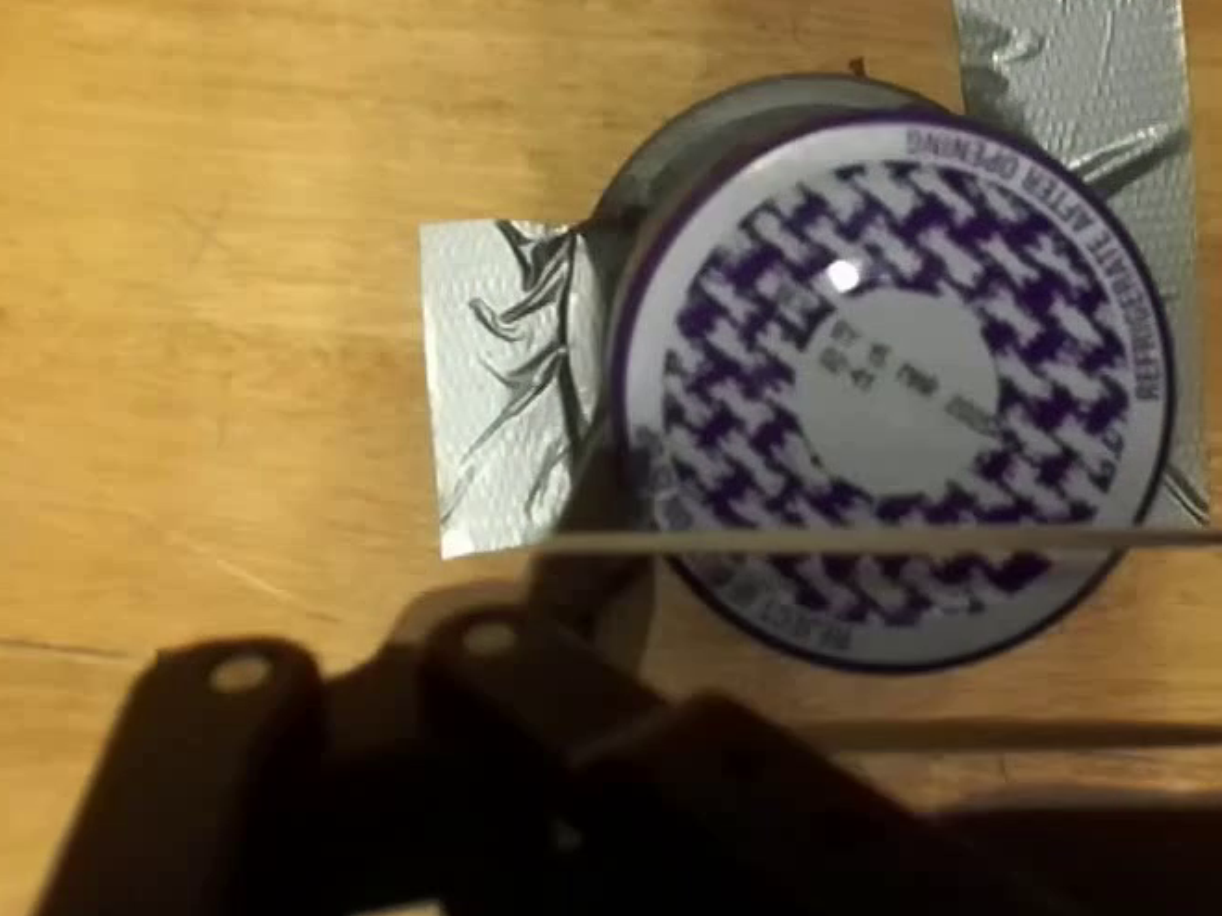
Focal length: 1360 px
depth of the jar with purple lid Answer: The depth is 6.0 inches.
